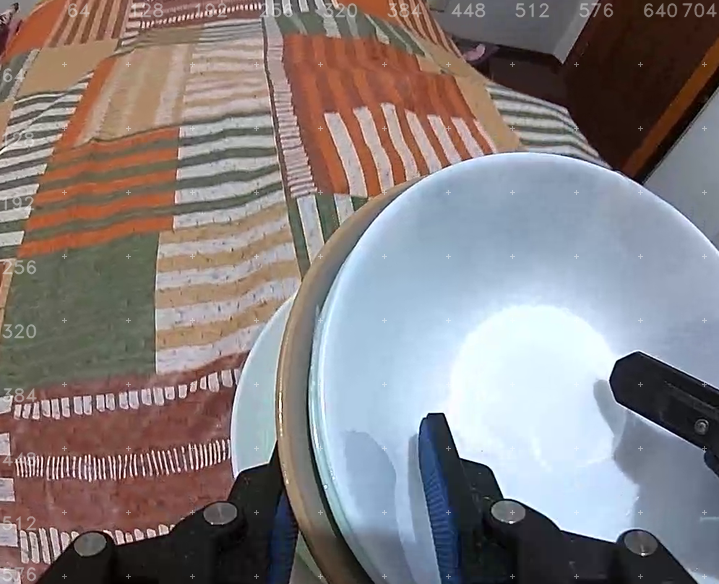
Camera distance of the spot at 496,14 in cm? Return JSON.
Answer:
{"value_cm": 171}
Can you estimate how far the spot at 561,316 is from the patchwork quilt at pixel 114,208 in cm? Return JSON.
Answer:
{"value_cm": 28}
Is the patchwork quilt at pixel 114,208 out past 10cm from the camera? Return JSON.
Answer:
{"value": true}
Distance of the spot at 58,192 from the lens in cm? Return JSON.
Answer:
{"value_cm": 27}
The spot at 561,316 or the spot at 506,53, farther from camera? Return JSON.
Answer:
{"value": "spot at 506,53"}
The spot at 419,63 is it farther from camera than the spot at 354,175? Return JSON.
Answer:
{"value": true}
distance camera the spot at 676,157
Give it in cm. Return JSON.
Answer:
{"value_cm": 109}
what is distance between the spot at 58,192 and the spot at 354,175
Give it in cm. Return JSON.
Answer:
{"value_cm": 22}
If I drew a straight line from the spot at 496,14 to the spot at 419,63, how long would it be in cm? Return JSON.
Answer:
{"value_cm": 170}
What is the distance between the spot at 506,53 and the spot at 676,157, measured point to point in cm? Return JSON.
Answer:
{"value_cm": 119}
